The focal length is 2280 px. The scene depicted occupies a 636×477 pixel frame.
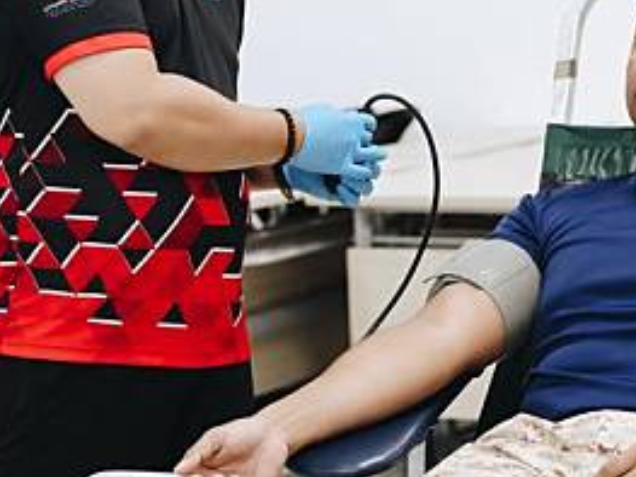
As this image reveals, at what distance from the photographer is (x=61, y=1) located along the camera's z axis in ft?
7.77

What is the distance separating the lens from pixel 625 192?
9.01ft

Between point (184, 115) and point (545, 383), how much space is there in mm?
552

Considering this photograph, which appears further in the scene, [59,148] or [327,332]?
[327,332]

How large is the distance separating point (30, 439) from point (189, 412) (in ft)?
0.58

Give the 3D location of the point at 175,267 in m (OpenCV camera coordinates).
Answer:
(-0.15, 0.03, 2.47)

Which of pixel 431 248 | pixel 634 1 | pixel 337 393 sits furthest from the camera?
pixel 634 1

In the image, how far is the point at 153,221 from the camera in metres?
2.46

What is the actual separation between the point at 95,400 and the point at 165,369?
8 cm

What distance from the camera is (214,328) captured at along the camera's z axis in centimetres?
252

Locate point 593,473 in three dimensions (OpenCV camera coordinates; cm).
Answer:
(29, 25, 242)

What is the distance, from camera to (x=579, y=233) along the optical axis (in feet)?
8.87

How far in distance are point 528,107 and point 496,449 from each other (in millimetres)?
2791

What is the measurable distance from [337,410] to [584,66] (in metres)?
2.88

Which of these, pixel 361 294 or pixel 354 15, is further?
pixel 354 15

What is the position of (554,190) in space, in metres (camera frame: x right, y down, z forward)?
(0.30, -0.06, 2.85)

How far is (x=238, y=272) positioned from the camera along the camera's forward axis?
8.39 feet

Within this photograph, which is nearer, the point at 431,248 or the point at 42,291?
the point at 42,291

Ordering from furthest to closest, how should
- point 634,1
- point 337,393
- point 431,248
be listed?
point 634,1 → point 431,248 → point 337,393

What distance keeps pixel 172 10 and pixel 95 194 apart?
215mm

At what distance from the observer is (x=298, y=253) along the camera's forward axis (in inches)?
179

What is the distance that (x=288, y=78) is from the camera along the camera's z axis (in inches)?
215

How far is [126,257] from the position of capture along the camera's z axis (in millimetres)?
2459
